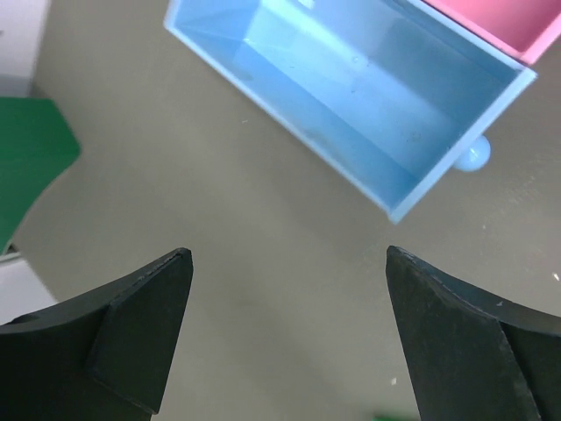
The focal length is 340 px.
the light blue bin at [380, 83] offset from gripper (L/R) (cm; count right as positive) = 6
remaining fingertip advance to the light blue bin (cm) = 12
